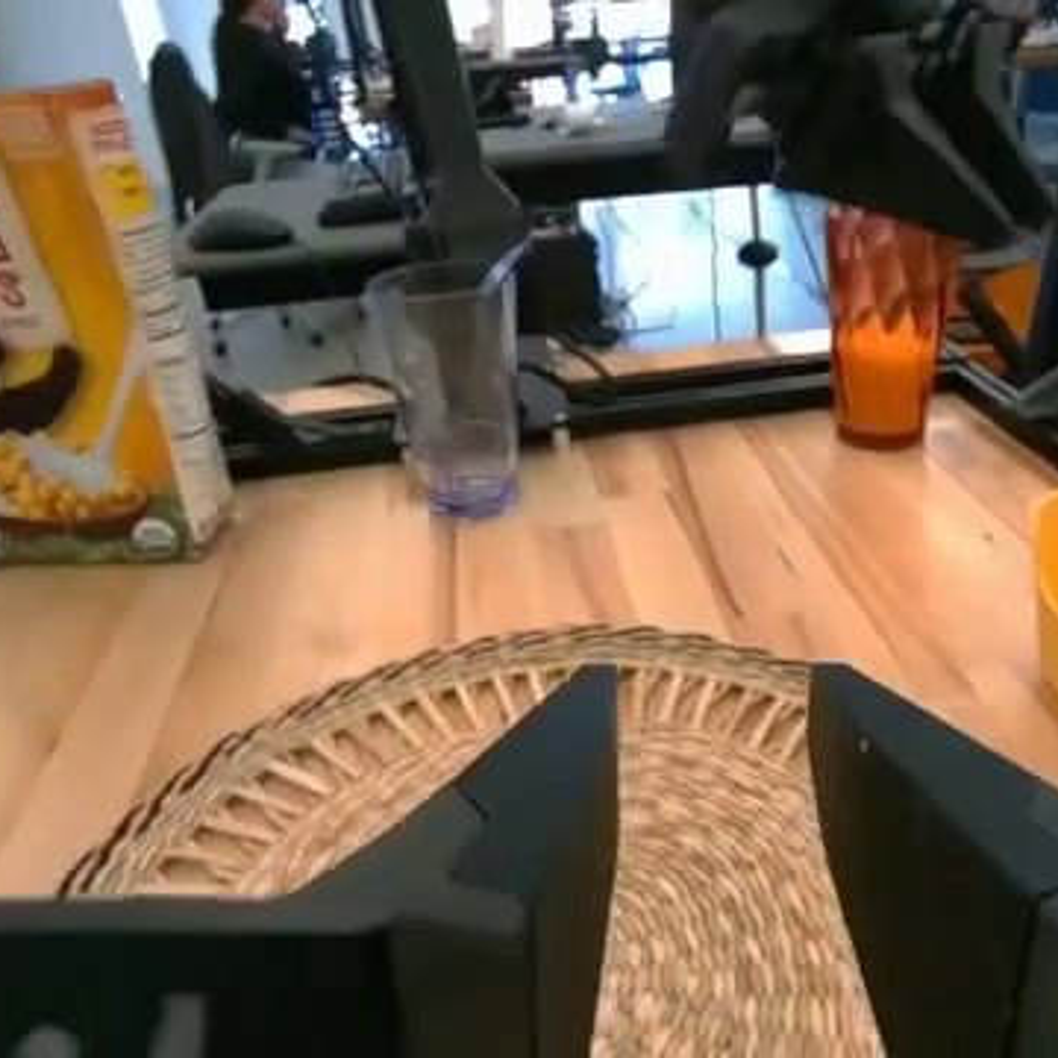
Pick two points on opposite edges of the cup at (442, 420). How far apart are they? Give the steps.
Physical span: about 16.4 cm
Endpoints: (436, 262), (447, 515)
Span in the image = sqrt((447 - 436)^2 + (515 - 262)^2) = 253 px
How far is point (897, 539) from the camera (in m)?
0.55
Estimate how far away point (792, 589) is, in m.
0.51
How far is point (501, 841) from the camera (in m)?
0.06
